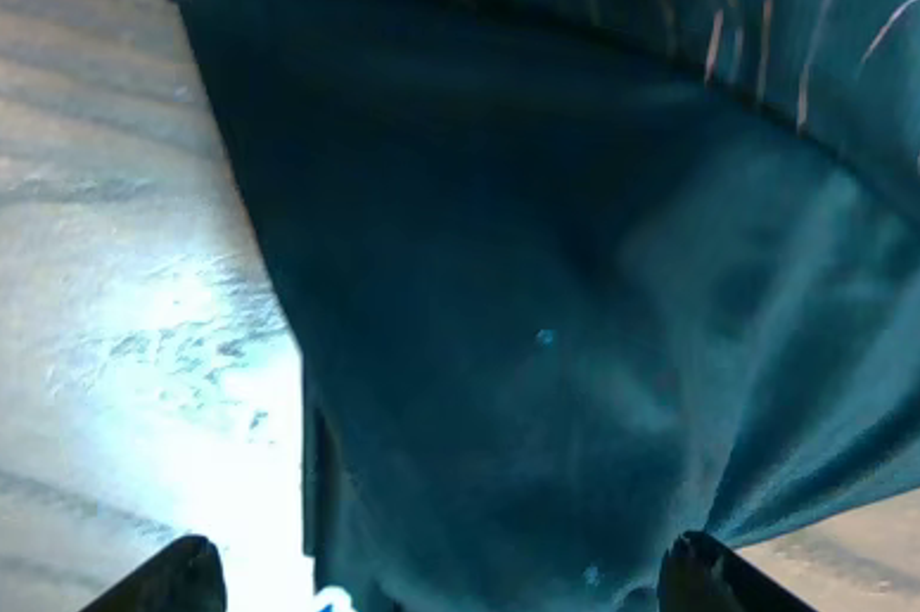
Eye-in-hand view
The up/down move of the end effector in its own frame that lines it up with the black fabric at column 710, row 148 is 3.6cm up.
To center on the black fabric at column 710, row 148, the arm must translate right.
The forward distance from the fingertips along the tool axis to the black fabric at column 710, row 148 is 6.7cm.
